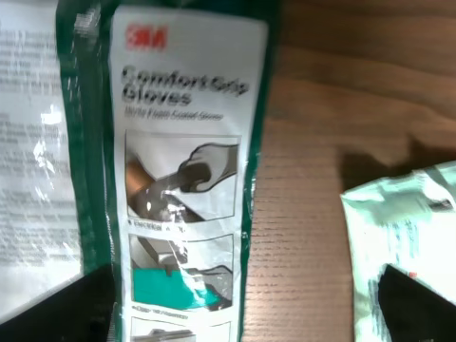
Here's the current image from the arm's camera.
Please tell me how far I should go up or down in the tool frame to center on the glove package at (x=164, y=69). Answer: Up 53 mm
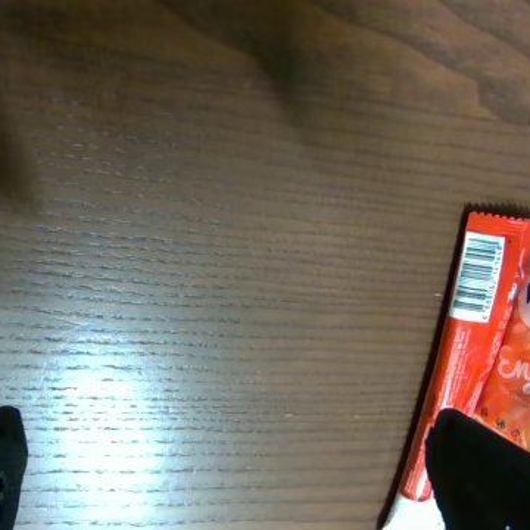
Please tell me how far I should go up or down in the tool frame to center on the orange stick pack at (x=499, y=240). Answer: Up 2 mm
